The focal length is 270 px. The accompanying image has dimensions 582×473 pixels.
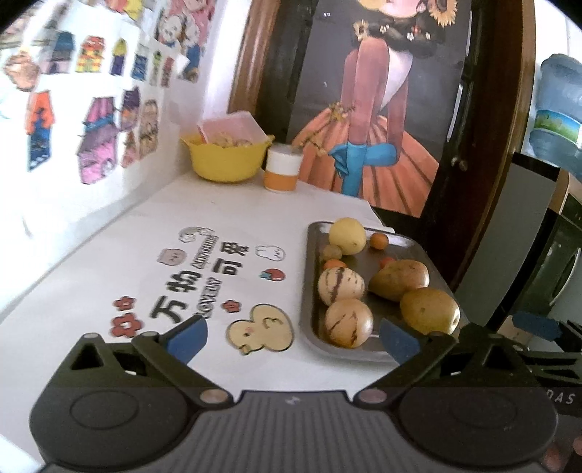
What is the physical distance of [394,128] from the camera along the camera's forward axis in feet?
2.781

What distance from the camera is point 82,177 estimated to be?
0.798 feet

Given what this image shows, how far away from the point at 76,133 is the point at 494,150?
43.98 inches

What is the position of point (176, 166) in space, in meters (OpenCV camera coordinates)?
(-0.266, -0.197, 0.552)

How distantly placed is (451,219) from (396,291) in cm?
87.3

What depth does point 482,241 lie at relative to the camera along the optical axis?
780 mm

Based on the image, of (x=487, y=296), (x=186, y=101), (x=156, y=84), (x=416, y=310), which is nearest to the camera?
(x=416, y=310)

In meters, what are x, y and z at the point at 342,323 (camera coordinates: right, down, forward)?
(0.043, 0.061, 0.228)

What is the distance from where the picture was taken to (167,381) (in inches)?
2.54

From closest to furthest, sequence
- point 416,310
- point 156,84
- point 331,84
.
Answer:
1. point 416,310
2. point 156,84
3. point 331,84

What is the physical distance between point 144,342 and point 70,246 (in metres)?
0.284

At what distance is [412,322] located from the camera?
0.251 m

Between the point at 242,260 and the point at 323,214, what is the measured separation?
0.852 feet

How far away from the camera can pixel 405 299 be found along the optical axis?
0.266m

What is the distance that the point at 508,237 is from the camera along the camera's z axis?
2.139ft

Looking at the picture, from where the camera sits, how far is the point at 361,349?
23.7 cm

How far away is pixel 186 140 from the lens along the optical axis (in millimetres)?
541

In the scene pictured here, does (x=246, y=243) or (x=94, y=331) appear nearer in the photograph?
(x=94, y=331)

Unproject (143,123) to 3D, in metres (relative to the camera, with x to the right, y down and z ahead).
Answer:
(-0.240, -0.208, 0.348)

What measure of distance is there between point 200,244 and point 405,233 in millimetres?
931

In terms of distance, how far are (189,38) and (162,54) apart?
0.393 feet

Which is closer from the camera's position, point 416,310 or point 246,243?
point 416,310

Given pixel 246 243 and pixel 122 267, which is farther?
pixel 246 243
